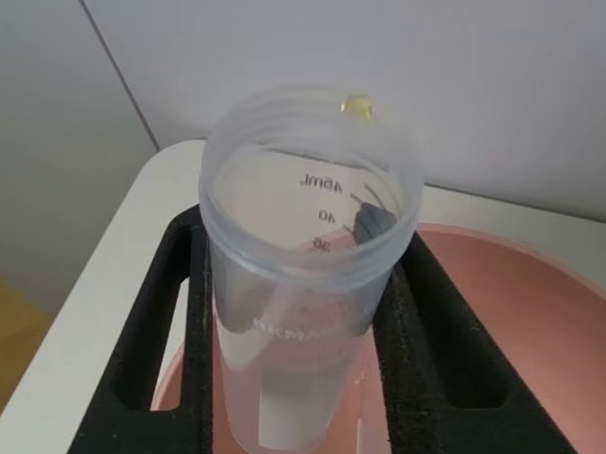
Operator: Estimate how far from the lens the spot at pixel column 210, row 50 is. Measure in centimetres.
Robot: 26.2 cm
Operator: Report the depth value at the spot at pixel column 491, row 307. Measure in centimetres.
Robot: 20.8 cm
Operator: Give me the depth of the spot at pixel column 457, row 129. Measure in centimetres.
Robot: 25.3 cm
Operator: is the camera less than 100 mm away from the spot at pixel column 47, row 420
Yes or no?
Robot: No
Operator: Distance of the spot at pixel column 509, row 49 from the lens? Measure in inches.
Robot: 8.3 in
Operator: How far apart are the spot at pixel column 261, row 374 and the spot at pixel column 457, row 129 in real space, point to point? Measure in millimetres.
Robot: 165 mm
